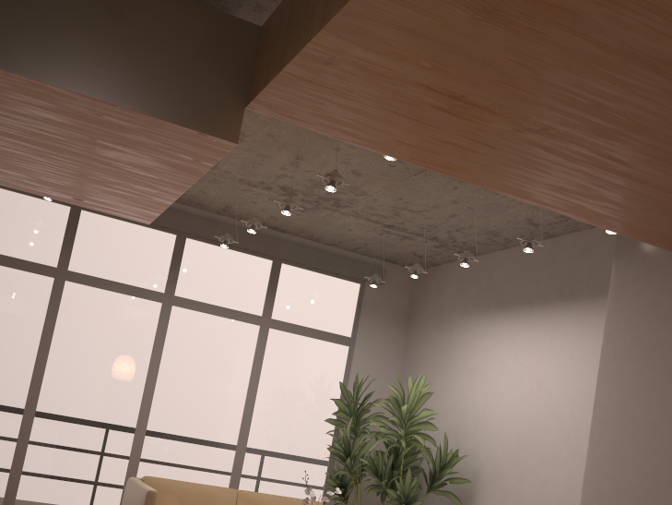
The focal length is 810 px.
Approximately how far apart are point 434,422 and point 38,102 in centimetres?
533

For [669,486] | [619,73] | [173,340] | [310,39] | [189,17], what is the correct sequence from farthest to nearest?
1. [173,340]
2. [669,486]
3. [189,17]
4. [310,39]
5. [619,73]

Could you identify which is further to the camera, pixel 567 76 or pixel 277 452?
pixel 277 452

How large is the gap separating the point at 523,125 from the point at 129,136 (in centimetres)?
181

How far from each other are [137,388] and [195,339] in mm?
736

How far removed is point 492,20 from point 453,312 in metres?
5.66

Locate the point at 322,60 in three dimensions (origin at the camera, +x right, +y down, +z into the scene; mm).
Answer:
(-52, -725, 3182)

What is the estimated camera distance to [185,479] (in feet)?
25.4

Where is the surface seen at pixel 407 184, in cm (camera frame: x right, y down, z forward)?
(55, -52, 630)

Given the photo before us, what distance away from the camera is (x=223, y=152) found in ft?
12.8

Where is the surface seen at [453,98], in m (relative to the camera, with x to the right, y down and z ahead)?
(0.46, -0.60, 3.29)

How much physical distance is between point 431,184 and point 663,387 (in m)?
2.41

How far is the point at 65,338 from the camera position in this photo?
750 centimetres

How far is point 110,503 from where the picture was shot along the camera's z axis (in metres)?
7.43

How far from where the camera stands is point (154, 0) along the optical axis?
3.68 meters

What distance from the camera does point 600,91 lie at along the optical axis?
119 inches

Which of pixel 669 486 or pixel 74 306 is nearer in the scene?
pixel 669 486

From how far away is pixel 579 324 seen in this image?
634 cm

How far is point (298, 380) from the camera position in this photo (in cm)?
835

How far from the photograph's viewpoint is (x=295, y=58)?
10.5 feet

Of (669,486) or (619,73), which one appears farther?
(669,486)

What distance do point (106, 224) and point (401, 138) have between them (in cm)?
473

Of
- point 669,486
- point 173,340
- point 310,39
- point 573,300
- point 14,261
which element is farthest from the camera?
point 173,340
